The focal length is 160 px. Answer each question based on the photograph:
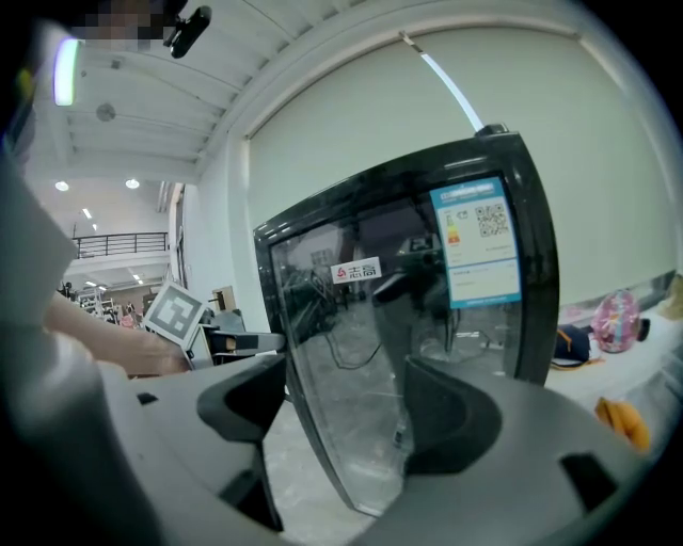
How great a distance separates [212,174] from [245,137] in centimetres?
56.5

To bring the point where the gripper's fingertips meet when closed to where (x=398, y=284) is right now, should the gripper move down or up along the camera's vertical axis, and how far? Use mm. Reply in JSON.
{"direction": "up", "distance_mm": 44}

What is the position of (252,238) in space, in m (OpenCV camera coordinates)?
(-0.826, -0.335, 1.342)

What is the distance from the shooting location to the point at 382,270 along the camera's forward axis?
0.529ft

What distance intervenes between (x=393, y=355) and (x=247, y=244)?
150.6 centimetres

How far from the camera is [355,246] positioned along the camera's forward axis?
17.3cm

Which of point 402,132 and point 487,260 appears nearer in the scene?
point 487,260

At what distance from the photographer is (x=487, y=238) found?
0.357 ft

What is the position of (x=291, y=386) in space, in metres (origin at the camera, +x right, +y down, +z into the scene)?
(-0.091, 0.200, 0.249)

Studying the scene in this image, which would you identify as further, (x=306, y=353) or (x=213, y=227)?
(x=213, y=227)

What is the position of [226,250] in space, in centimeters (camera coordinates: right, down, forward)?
(-101.0, -21.7, 122.0)

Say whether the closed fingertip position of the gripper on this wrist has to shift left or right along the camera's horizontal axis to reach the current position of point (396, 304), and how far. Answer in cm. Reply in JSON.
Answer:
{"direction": "right", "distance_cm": 6.1}

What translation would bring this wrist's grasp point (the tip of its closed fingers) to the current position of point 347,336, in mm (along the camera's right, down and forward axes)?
(13, 23, 85)

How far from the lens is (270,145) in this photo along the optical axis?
1148 mm

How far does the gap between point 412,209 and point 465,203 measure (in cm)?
4.9

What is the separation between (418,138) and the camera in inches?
24.86

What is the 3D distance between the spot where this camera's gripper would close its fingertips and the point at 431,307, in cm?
10.0

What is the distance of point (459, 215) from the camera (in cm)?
11.9

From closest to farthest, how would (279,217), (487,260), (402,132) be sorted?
(487,260) < (279,217) < (402,132)

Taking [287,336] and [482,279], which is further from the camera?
[287,336]

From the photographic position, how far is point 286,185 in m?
1.09

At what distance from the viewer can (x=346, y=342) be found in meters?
0.19

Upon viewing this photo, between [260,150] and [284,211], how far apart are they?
5.392 feet

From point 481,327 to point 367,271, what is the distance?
0.409 ft

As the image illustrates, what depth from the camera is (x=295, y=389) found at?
0.25m

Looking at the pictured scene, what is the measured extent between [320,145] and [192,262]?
2535mm

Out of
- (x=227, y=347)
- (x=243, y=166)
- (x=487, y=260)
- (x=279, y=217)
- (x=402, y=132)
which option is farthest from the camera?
(x=243, y=166)
